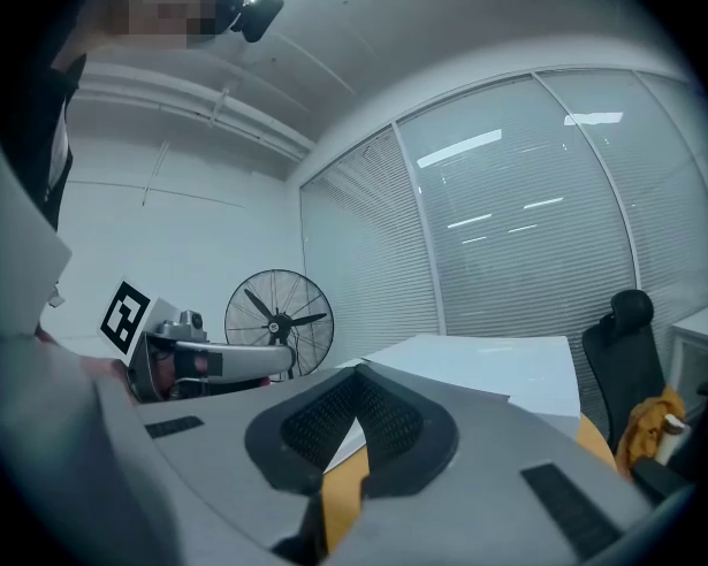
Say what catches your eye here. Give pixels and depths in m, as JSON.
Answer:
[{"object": "black round pedestal fan", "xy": [279, 316], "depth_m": 1.115}]

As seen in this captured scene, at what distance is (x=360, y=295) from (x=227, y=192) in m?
1.550

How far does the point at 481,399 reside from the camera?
20.0 cm

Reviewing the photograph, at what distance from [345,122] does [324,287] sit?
5.004ft

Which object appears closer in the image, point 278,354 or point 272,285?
point 278,354

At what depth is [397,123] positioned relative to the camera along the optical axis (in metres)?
0.964

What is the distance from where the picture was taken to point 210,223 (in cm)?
118.4

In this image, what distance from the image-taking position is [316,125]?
4.976 ft

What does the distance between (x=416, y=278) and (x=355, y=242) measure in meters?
0.506

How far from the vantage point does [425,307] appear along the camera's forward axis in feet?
2.997

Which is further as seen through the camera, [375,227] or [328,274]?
[328,274]

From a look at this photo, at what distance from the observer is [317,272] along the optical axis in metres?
1.450

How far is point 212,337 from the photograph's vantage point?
1.066 m

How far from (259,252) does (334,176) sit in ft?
3.101

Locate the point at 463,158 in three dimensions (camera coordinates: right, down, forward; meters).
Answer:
(0.604, -0.692, 0.742)

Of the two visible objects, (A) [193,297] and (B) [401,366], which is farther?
(A) [193,297]

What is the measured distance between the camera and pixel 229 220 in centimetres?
131.0

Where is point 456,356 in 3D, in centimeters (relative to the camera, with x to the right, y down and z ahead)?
(23.0, 16.5, 34.2)
